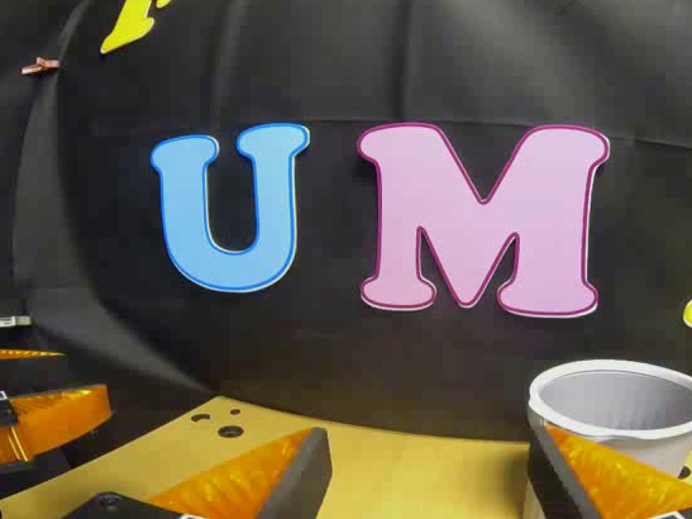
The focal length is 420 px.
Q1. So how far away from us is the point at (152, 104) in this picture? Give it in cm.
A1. 74.0

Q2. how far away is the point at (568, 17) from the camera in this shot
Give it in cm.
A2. 43.4

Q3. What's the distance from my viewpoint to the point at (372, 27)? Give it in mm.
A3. 572

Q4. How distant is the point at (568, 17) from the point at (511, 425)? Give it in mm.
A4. 757

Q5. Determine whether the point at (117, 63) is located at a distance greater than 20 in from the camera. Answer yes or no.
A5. yes

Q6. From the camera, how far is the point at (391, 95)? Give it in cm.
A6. 57.4

